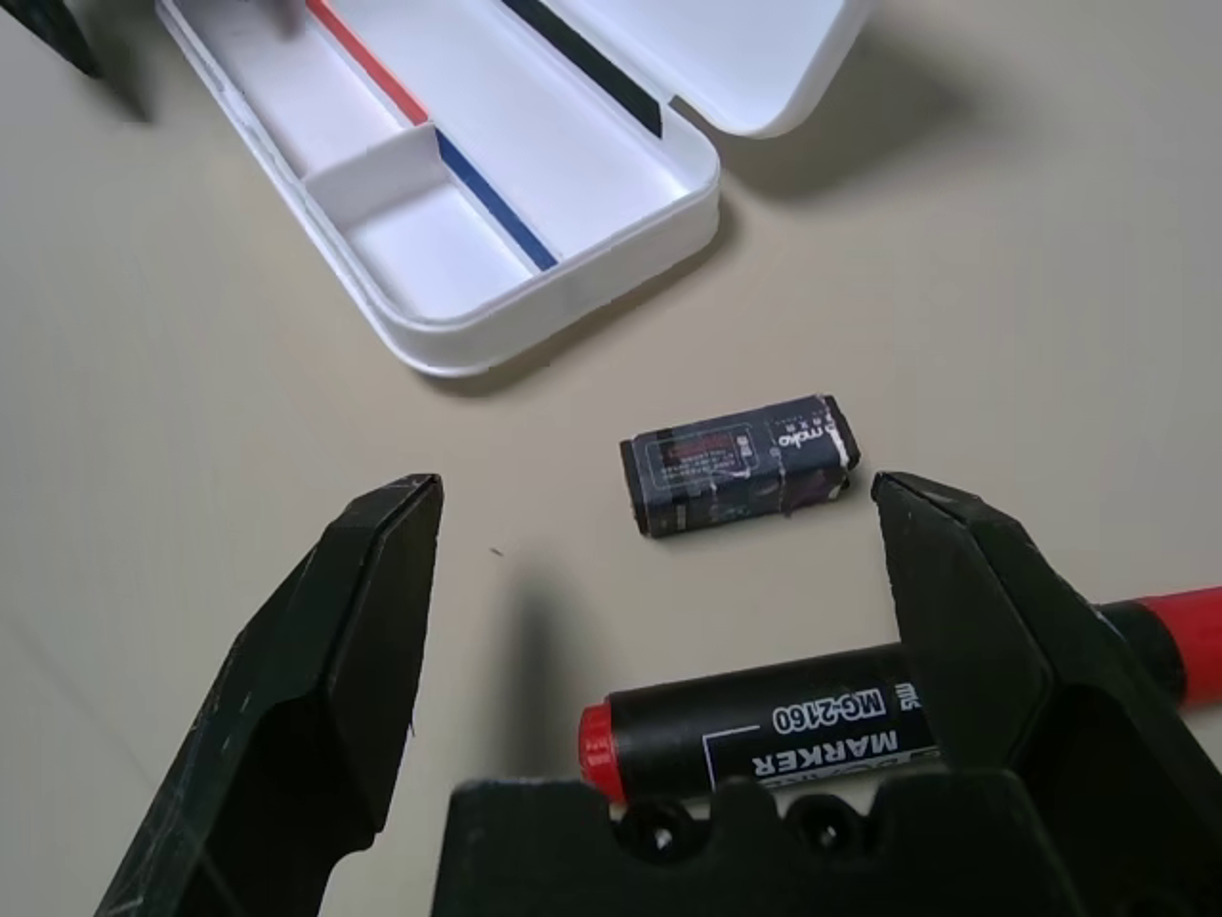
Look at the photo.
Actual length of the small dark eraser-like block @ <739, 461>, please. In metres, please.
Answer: 0.042 m
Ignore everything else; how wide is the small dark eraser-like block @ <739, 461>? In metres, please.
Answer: 0.020 m
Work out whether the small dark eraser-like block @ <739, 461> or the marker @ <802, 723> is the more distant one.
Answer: The small dark eraser-like block
